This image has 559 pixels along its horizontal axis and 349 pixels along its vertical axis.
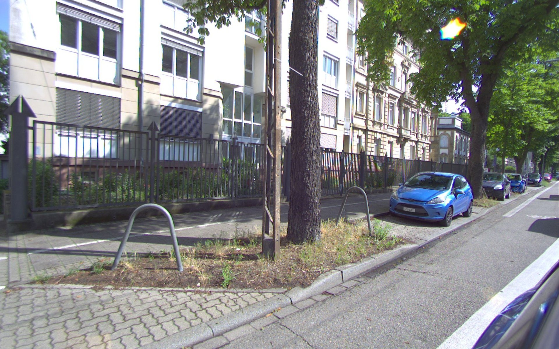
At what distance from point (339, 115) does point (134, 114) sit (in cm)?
1545

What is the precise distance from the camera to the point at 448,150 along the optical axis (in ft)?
151

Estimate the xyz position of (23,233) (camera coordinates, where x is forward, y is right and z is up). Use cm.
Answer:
(528, -460, -110)

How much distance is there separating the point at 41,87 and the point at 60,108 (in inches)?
32.7

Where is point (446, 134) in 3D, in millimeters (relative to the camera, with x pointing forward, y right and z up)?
(46388, 27398, 5720)

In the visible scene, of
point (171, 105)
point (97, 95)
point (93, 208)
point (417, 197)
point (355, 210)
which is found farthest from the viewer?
point (171, 105)

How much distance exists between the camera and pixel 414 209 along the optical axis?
821 centimetres

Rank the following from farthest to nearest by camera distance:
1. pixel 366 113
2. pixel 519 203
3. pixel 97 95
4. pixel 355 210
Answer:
pixel 366 113 > pixel 519 203 > pixel 97 95 > pixel 355 210

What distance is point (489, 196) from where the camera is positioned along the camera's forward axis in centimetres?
1401

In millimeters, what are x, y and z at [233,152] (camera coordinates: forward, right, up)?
(8879, -1291, 559)

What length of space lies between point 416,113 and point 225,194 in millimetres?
32272

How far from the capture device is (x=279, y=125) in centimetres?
413

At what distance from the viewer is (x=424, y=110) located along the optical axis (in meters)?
35.6

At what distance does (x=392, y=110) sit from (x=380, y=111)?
3422mm

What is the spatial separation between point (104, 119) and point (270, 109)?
1004 cm

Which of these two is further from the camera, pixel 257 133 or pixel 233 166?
pixel 257 133

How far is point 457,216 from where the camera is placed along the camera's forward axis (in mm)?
9724

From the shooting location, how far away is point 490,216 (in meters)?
10.1

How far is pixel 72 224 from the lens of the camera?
5918 millimetres

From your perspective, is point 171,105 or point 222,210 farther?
point 171,105

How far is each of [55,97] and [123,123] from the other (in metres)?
2.35

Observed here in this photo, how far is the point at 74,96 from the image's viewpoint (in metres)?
10.9

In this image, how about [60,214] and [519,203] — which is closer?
[60,214]
